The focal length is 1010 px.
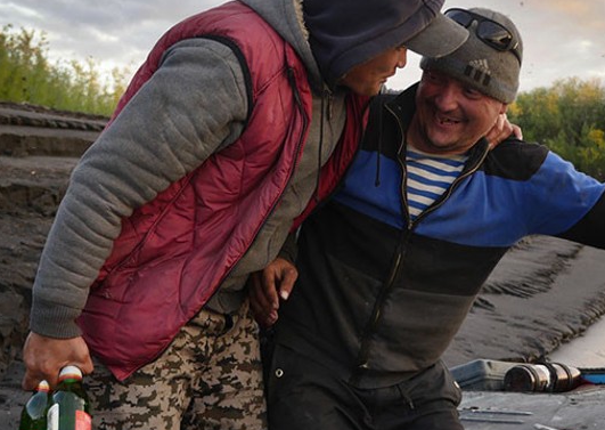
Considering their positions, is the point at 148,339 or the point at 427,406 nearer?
the point at 148,339

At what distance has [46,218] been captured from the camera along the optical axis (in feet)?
21.8

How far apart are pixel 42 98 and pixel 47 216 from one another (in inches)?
248

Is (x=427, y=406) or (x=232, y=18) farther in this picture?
(x=427, y=406)

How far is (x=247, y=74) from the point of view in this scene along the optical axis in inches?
88.3

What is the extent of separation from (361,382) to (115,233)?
951 millimetres

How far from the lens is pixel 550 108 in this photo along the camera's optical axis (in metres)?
25.8

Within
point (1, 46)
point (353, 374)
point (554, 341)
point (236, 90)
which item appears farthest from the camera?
point (1, 46)

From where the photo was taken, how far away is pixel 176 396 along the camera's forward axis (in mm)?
2474

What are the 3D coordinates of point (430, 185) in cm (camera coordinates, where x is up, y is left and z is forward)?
(8, -36, 283)

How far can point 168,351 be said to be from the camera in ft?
8.02

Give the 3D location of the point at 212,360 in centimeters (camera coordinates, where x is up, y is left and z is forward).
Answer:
(-38, 23, 263)

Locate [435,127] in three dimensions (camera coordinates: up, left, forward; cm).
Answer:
(24, -37, 280)

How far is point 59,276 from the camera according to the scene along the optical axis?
219 cm

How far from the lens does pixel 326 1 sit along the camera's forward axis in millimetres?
2398

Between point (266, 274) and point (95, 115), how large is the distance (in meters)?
9.77

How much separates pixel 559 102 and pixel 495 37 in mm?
24249

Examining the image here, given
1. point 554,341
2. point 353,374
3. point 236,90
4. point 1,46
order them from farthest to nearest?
point 1,46 > point 554,341 > point 353,374 > point 236,90

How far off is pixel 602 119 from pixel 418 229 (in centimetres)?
2366

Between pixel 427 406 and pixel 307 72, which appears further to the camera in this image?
pixel 427 406

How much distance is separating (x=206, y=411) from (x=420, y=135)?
3.20 feet

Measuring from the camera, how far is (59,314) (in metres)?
2.21

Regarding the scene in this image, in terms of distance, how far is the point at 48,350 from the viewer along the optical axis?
2.23 metres
